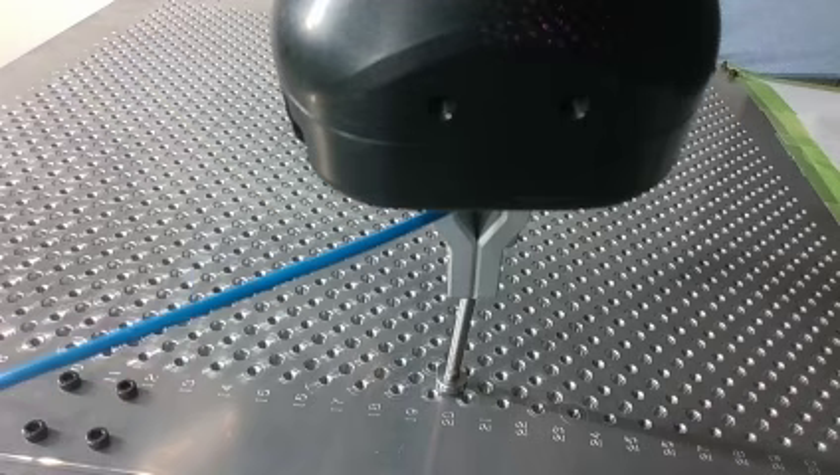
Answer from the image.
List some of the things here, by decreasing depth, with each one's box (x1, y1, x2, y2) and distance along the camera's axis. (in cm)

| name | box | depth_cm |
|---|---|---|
| black cylindrical cap | [117, 378, 139, 400] | 31.2 |
| black cylindrical cap | [57, 370, 83, 392] | 31.0 |
| black cylindrical cap | [85, 428, 111, 451] | 29.0 |
| black cylindrical cap | [22, 420, 50, 443] | 28.6 |

